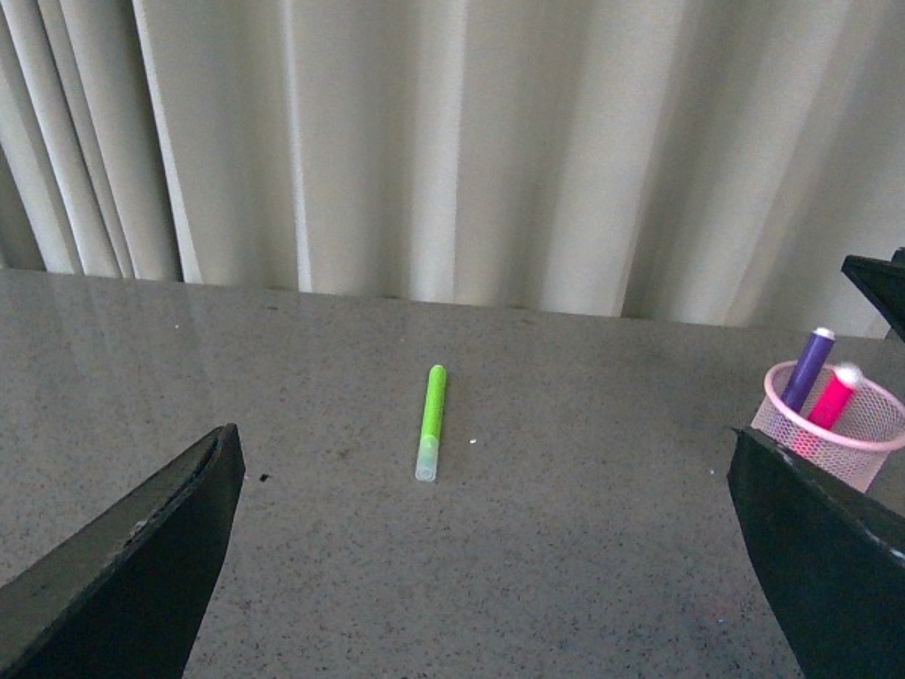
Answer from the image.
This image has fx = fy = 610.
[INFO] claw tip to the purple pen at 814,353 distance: 16.0 in.
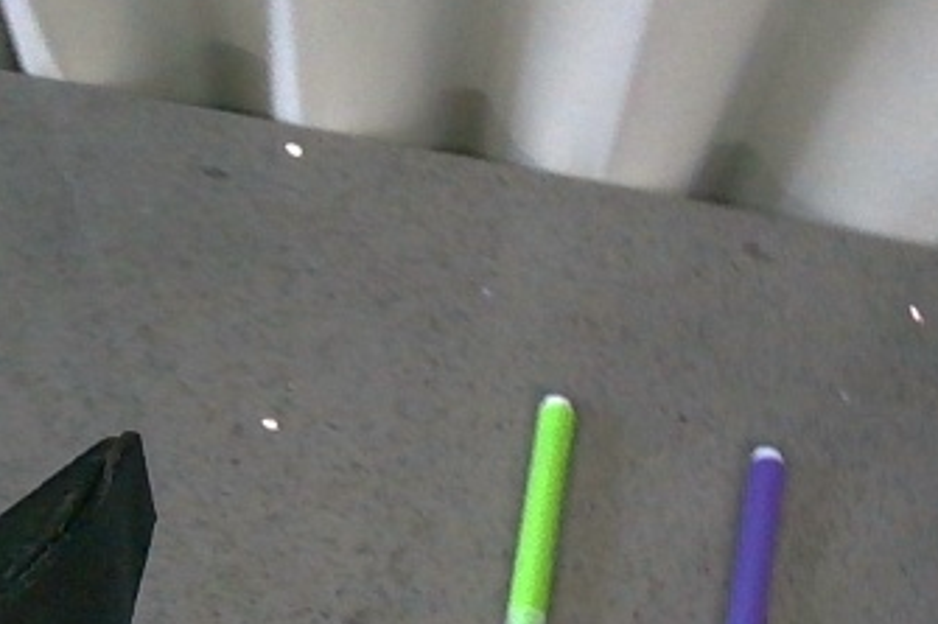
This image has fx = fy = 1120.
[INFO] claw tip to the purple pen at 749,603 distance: 15.7 in.
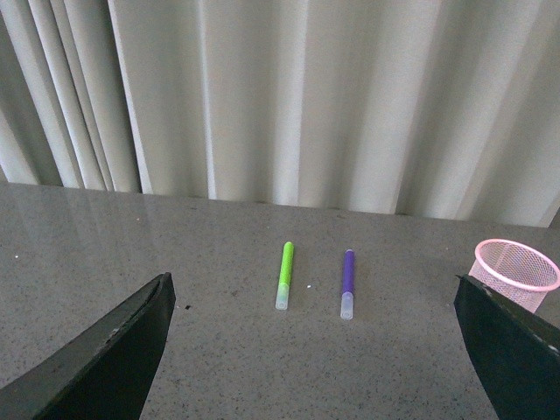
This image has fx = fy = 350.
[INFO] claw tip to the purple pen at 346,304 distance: 14.7 in.
